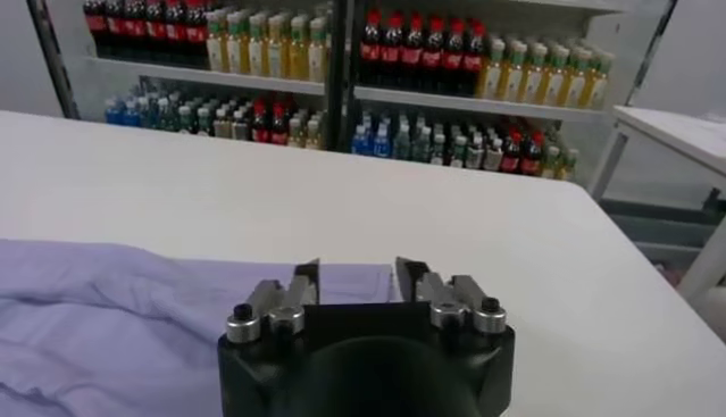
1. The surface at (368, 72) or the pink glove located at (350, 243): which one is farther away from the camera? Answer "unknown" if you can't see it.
unknown
2. Where in the image do you see a purple cloth, and how far from the camera (in centimetres)? Answer "unknown" if you can't see it.
(136, 318), 30.5 centimetres
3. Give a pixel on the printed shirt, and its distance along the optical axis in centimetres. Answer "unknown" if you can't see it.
unknown
